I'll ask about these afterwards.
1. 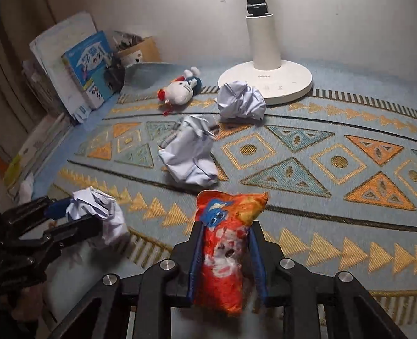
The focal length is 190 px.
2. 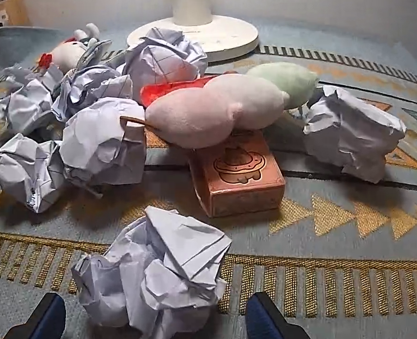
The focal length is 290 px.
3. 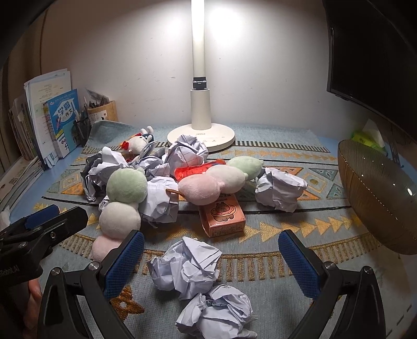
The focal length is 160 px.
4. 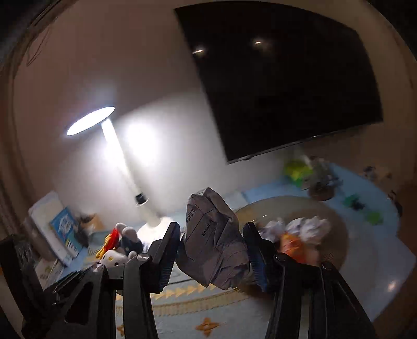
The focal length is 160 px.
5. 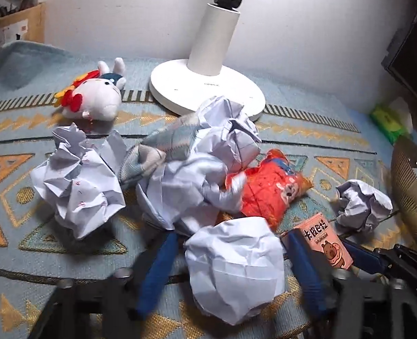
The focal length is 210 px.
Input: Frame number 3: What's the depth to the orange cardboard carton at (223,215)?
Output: 169 mm
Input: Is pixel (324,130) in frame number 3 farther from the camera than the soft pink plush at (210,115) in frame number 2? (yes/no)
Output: yes
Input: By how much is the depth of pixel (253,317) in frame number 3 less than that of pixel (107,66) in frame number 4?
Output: 261 mm
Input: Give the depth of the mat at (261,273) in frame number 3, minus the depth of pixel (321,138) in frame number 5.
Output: -149 mm
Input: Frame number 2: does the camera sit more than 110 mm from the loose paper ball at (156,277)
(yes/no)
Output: no
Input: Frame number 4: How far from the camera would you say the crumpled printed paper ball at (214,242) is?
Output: 107 mm
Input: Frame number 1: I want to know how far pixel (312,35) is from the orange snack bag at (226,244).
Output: 376 mm
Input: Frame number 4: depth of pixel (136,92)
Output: 427 mm
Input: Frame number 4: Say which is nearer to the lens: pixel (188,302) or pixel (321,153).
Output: pixel (188,302)
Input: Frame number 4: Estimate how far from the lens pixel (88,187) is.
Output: 537 mm
